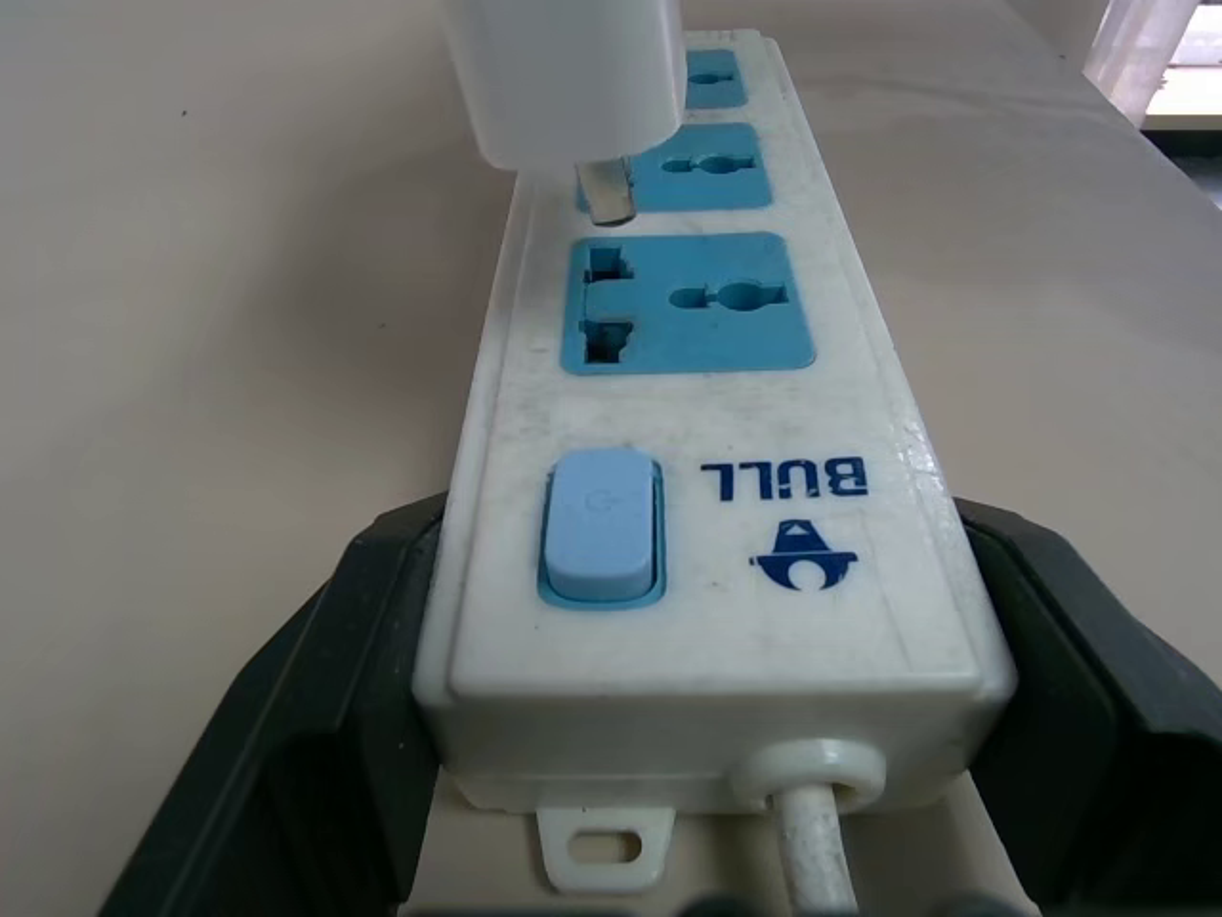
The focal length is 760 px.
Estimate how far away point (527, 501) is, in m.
0.082
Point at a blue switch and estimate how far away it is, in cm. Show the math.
Position in the image: (602, 524)
Edge pixels: (543, 526), (659, 526)
Size in pixels = 659 − 543 = 116 px
Actual size ≈ 1.2 cm
Depth = focal length × actual size ÷ size in pixels = 760 × 1.2 ÷ 116 = 7.9 cm
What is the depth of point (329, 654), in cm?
6.4
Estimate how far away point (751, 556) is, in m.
0.076
